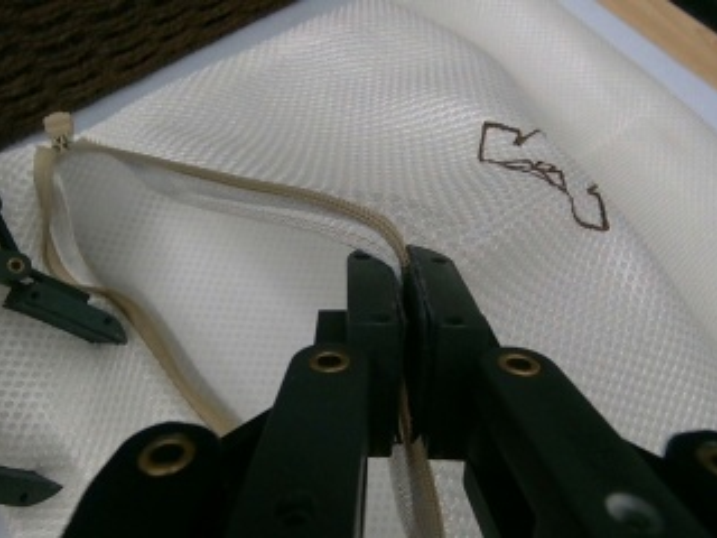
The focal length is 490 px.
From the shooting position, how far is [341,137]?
23.3 cm

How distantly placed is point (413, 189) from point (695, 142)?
181 millimetres

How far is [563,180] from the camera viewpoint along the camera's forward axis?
0.23 m

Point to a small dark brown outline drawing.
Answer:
[541, 169]

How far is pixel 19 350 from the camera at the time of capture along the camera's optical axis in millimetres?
191

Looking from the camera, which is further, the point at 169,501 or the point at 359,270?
the point at 359,270

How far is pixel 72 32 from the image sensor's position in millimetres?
213

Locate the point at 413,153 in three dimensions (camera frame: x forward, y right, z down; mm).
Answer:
(229, 26, -54)

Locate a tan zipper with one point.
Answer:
(249, 187)

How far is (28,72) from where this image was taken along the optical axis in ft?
0.70

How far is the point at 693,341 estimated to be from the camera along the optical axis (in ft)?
0.68

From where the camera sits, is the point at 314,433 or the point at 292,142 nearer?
the point at 314,433

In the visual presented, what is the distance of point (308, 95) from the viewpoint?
0.25m

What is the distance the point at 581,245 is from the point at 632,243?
1.02 inches

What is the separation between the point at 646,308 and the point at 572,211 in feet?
0.17

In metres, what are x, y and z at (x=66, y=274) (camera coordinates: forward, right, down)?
(0.202, -0.123, 0.002)

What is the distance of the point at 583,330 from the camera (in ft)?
0.66

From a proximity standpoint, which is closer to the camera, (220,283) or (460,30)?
(220,283)

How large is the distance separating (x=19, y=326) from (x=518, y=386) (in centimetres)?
20.3
